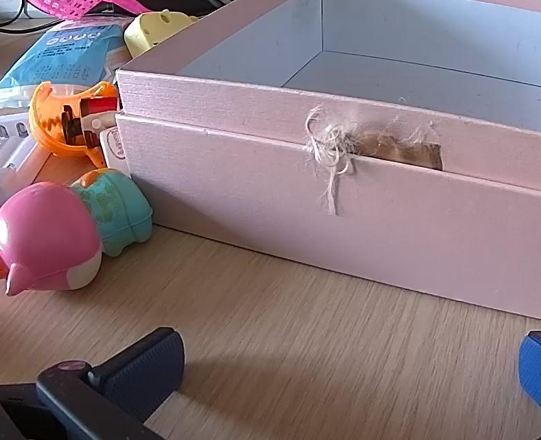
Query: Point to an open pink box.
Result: (412,188)
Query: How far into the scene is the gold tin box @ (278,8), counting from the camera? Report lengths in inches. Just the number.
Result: Gold tin box not visible.
